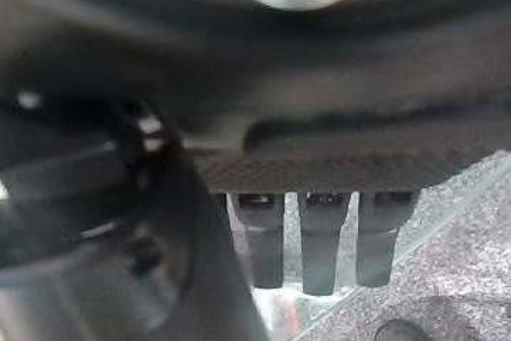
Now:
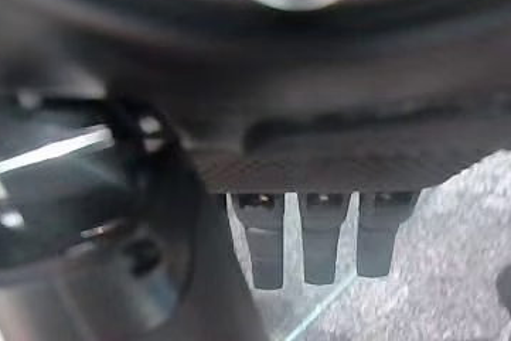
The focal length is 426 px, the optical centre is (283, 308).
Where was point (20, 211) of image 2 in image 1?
on the gripper
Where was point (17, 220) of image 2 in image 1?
on the gripper
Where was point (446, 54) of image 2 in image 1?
on the gripper
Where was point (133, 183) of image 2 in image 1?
on the gripper
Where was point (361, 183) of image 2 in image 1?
on the gripper
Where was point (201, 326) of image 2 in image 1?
on the gripper
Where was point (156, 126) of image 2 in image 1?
on the gripper
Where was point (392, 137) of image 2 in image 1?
on the gripper
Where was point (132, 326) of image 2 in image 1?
on the gripper
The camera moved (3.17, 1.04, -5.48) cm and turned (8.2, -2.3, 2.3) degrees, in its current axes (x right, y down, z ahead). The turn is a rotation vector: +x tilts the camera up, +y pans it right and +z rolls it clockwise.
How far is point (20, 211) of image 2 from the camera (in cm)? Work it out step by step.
Same point in image 1: it moves with the camera, so can't triangulate
Depth ≈ 5.5 cm
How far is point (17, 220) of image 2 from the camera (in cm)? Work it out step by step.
Same point in image 1: it moves with the camera, so can't triangulate
Depth ≈ 5.5 cm
